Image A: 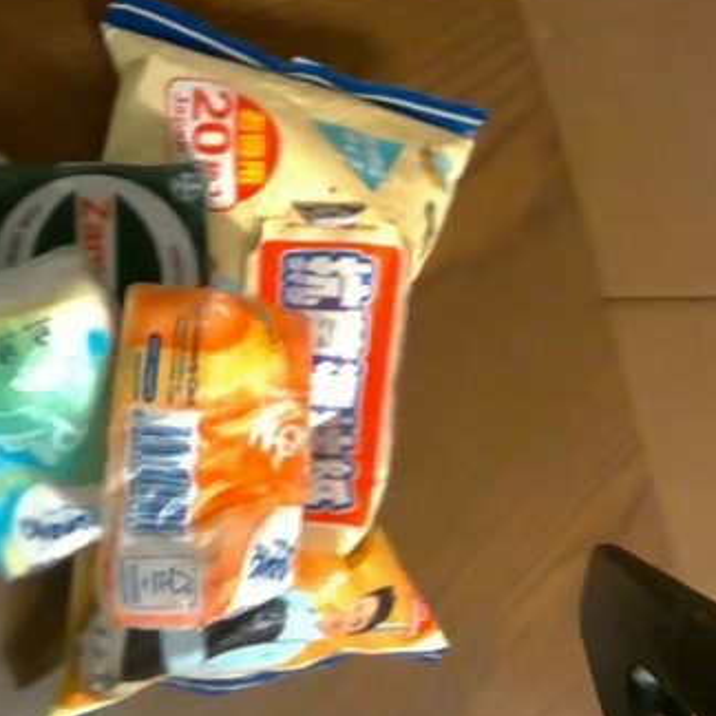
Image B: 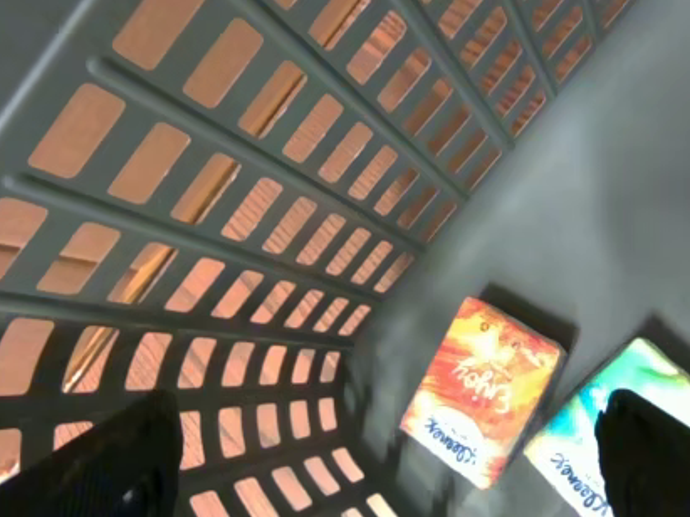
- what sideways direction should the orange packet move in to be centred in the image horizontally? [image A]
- right
